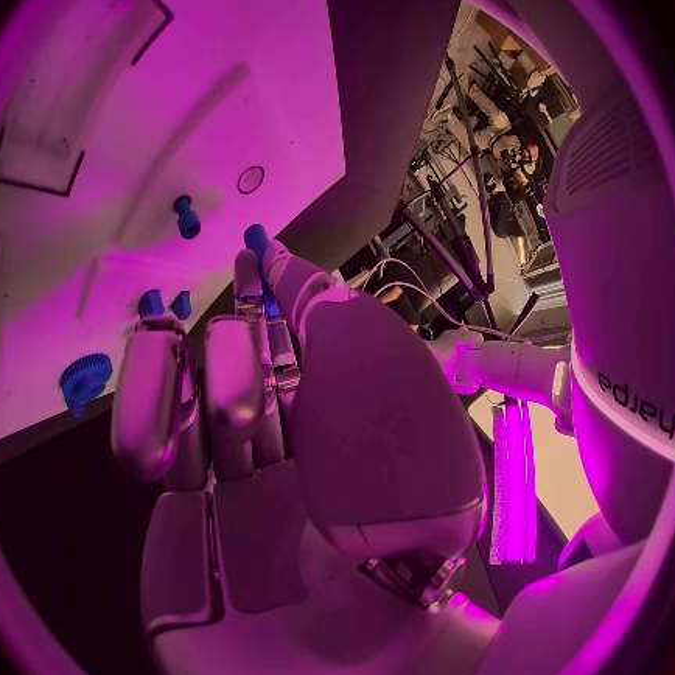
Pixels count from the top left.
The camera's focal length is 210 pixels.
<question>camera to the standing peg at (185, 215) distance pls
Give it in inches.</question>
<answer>3.6</answer>
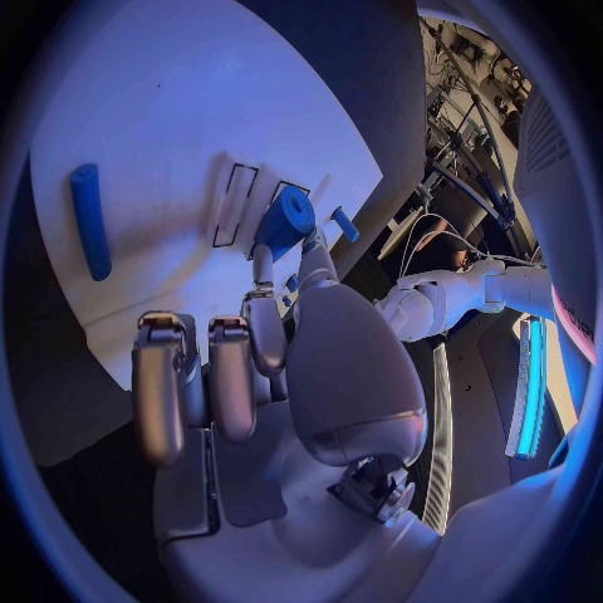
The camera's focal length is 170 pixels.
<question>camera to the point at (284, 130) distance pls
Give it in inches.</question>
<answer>3.7</answer>
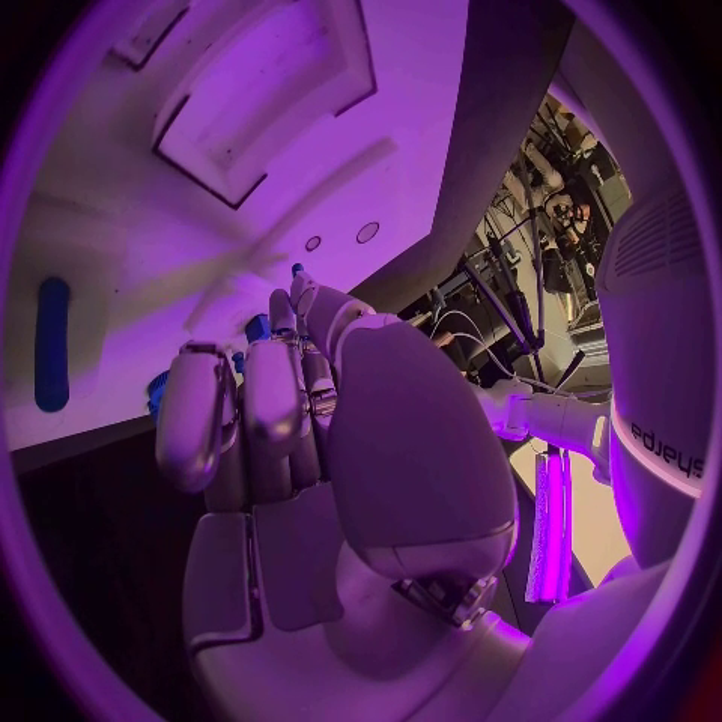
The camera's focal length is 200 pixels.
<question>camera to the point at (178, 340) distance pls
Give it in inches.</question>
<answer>4.9</answer>
